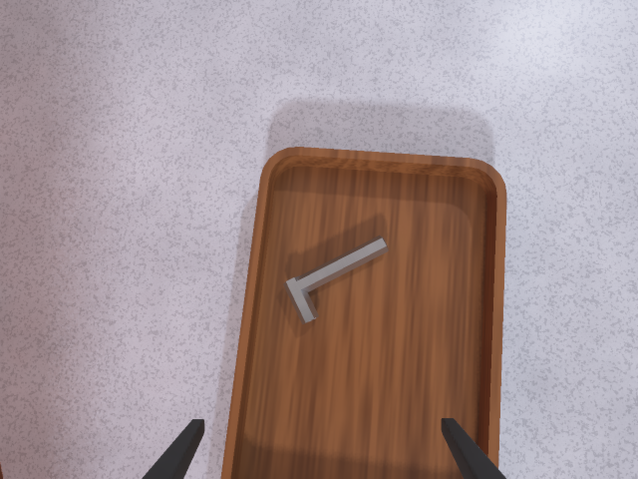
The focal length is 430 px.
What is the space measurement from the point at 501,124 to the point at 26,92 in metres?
0.291

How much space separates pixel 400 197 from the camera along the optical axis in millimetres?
239

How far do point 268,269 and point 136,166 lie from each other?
0.340 feet

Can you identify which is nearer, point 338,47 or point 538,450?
point 538,450

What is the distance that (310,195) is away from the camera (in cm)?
24.3

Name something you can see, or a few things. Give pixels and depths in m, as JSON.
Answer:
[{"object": "hex key", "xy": [328, 273], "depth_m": 0.226}, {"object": "tray", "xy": [373, 318], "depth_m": 0.228}]

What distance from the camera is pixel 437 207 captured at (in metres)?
0.236

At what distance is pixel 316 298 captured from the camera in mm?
233

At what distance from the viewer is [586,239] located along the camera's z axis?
0.229 meters

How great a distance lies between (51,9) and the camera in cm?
28.3

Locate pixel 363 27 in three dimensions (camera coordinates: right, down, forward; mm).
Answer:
(27, -128, 262)

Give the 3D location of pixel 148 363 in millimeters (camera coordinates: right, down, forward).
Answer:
(-93, 68, 237)

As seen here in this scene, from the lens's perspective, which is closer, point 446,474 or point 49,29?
point 446,474

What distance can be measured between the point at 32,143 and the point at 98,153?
44 mm

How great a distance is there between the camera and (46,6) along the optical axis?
284 millimetres

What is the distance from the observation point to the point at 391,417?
219 millimetres

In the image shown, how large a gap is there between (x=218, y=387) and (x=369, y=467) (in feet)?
0.286
